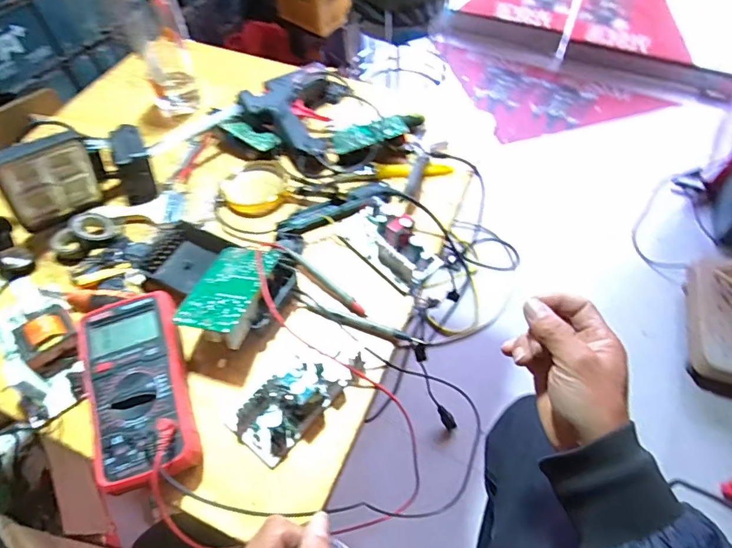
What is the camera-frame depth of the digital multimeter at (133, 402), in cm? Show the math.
Edge pixels: (113, 302), (147, 484)
True span parallel to the image plane ≈ 18.0 cm
Span in the image = √((147 - 113)² + (484 - 302)²) = 185 px
Focal length ≈ 460 px
Depth = focal length · true span / span in the image = 460 · 18.0 / 185 = 44.8 cm
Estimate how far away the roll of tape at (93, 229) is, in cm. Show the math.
Edge pixels: (68, 221), (118, 233)
True span parallel to the image plane ≈ 6.5 cm
Span in the image = √((118 - 68)² + (233 - 221)²) = 51 px
Depth = focal length · true span / span in the image = 460 · 6.5 / 51 = 58.6 cm
